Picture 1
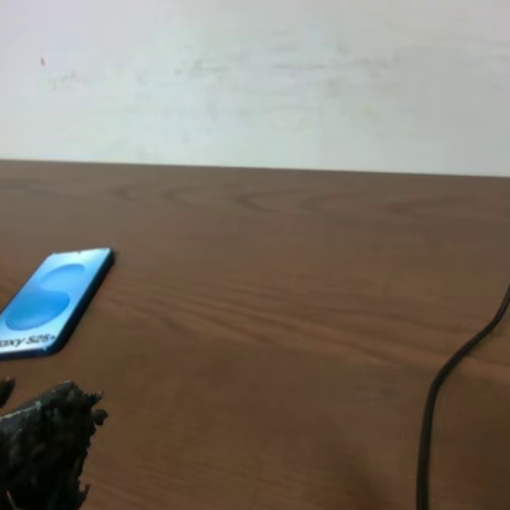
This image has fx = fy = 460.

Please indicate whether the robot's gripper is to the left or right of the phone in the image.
right
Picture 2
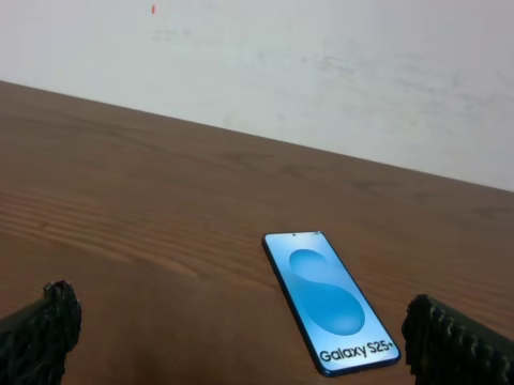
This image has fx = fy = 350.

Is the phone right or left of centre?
right
